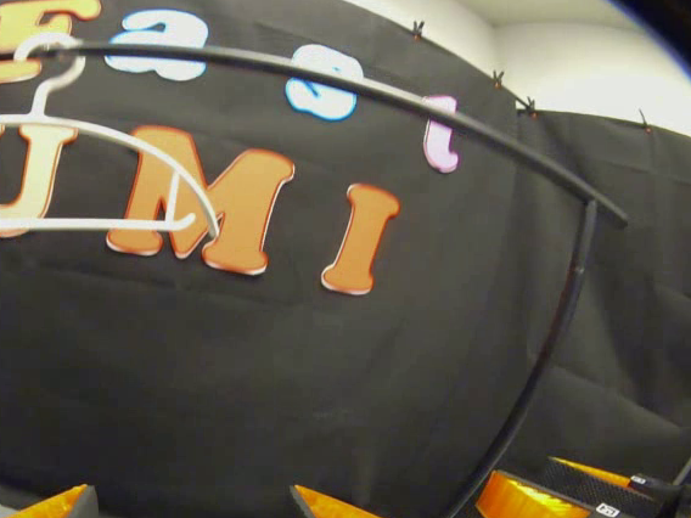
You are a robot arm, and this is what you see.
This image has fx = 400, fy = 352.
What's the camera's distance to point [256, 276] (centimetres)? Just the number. 77.7
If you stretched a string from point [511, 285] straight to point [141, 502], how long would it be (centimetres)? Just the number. 133.4
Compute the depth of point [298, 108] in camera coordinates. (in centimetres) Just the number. 75.4
